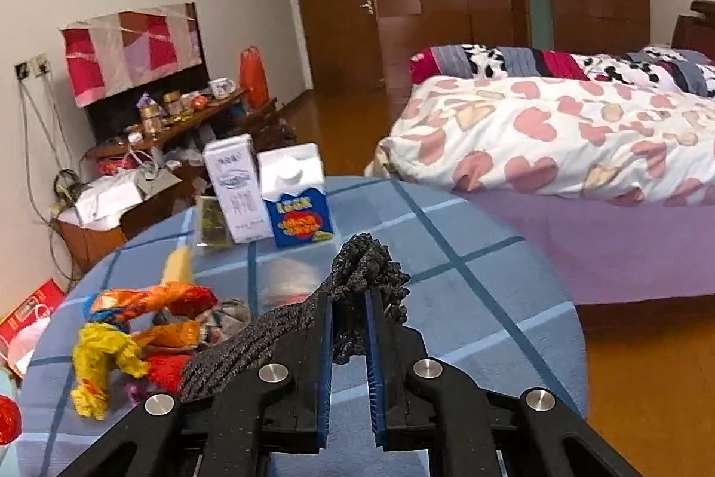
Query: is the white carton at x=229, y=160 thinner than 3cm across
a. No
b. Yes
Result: a. No
